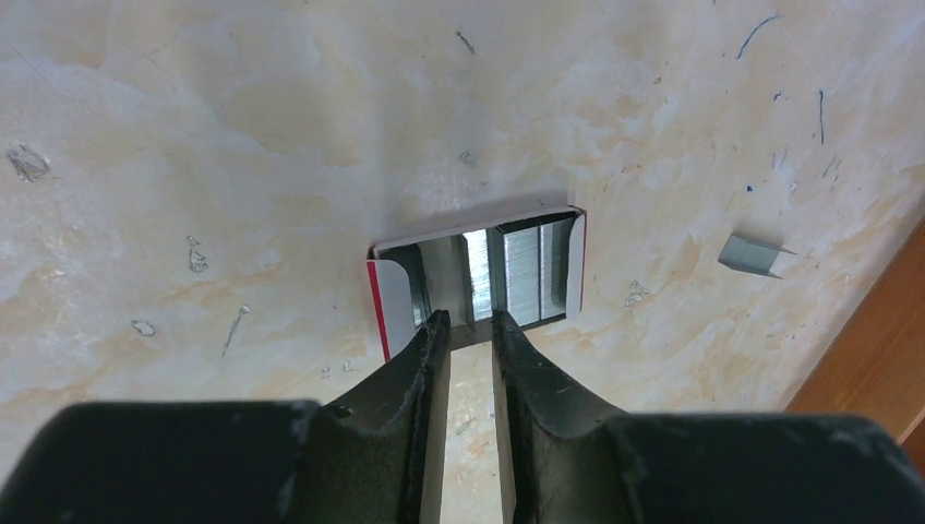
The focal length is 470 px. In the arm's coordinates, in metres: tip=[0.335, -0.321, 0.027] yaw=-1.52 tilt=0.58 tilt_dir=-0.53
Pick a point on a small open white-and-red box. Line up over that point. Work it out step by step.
Small open white-and-red box: pixel (395, 295)
Where the gripper would land: (463, 313)
Gap right in the picture ≈ -0.022 m
Gap up in the picture ≈ 0.011 m
Picture right, in the arm's axes = (cos(yaw), sin(yaw)) = (cos(-1.52), sin(-1.52)) = (0.051, -0.999)
Picture up, in the arm's axes = (-sin(yaw), cos(yaw)) = (0.999, 0.051)
Move = gap right · picture right + gap up · picture up = -0.022 · (0.051, -0.999) + 0.011 · (0.999, 0.051) = (0.010, 0.023) m
New position = tip + move = (0.335, -0.321) + (0.010, 0.023) = (0.345, -0.298) m
Distance to move = √(0.010² + 0.023²) = 0.025 m
Lined up already (within 0.02 m)? 0.025 ≥ 0.02, so no
